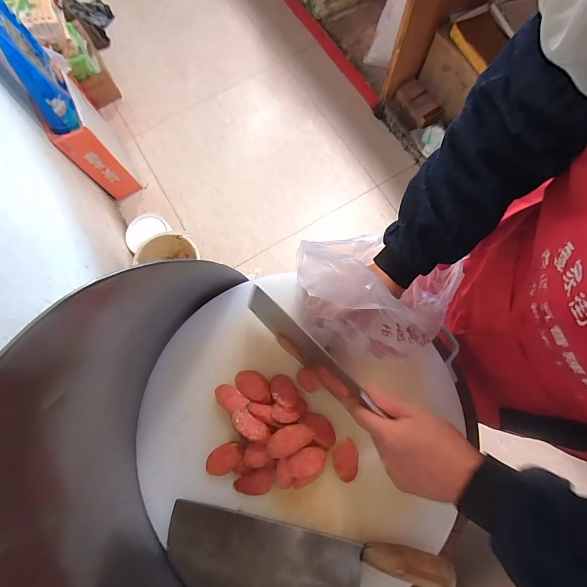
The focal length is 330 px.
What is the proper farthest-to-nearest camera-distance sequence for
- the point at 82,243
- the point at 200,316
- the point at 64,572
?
the point at 82,243 → the point at 200,316 → the point at 64,572

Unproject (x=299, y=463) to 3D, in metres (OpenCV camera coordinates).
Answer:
(0.007, 0.210, 0.406)

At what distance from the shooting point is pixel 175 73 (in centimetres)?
157.7

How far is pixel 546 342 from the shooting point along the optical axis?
11.60 inches

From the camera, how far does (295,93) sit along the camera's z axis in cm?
160.4

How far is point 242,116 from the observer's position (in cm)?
159.6

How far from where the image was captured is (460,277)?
0.47 m

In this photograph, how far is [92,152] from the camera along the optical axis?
1.24 m

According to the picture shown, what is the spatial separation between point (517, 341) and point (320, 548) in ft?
1.08

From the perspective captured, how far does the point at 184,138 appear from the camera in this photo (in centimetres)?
150.6

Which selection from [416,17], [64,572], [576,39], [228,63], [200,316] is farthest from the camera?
[228,63]

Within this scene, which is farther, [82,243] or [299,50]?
[299,50]

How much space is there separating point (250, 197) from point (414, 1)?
0.85 m

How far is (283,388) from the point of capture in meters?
0.44

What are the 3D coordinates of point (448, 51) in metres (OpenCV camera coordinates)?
(0.550, -0.862, 1.201)

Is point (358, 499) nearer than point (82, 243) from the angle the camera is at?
Yes

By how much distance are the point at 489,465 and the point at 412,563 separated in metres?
0.16

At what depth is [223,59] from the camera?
164.7cm

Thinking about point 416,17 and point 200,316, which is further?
point 416,17

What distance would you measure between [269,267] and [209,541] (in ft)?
3.73

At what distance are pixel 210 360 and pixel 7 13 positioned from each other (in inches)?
50.11

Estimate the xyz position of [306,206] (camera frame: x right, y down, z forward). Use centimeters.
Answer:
(5.1, -36.7, 141.1)

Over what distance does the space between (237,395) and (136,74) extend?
1865 mm
